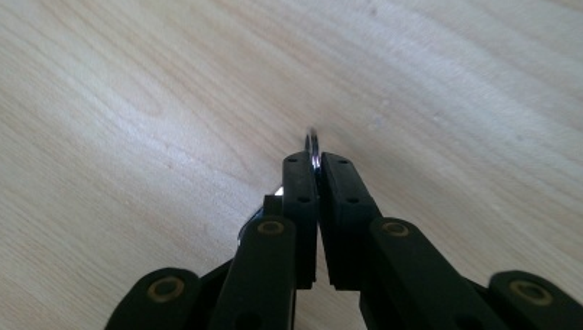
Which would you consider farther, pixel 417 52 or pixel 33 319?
pixel 33 319

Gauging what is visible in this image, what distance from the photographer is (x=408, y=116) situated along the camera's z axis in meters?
0.122

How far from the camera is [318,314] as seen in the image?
13.3 cm

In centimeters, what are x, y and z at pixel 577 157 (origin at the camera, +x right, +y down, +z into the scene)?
(10.9, -0.3, 12.0)

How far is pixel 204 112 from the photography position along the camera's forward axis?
0.127 m

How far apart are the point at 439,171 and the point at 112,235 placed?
0.139 metres

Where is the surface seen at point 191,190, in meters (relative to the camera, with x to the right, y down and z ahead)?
(-0.042, 0.011, 0.131)

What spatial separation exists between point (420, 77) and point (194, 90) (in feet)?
0.290

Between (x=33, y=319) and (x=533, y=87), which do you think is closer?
(x=533, y=87)

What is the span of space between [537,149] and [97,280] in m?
0.190

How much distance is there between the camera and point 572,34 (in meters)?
0.116

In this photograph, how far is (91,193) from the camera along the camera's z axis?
134 millimetres

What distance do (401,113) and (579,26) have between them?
0.069 meters

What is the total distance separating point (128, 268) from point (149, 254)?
0.041ft

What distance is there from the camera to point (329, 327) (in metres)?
0.133

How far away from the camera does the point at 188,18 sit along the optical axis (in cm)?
12.3

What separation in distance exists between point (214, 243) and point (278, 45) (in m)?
0.085

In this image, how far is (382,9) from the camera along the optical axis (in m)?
0.118

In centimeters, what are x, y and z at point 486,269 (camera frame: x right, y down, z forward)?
(7.9, 4.2, 12.6)

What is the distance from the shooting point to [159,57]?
0.412 ft
